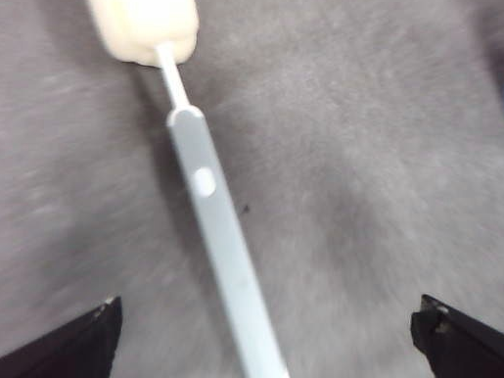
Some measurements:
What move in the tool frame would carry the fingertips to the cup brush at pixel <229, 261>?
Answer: Left 2.1 centimeters, then down 2.8 centimeters, then forward 9.3 centimeters
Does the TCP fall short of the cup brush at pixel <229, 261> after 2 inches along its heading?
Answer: Yes
